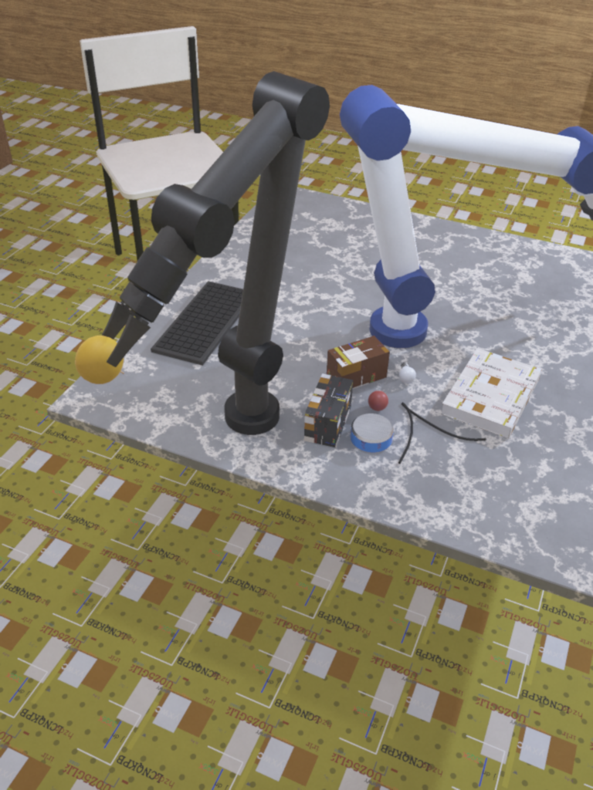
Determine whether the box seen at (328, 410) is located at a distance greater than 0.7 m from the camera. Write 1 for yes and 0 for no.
1
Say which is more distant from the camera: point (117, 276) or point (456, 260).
point (117, 276)
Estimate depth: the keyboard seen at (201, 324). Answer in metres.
1.85
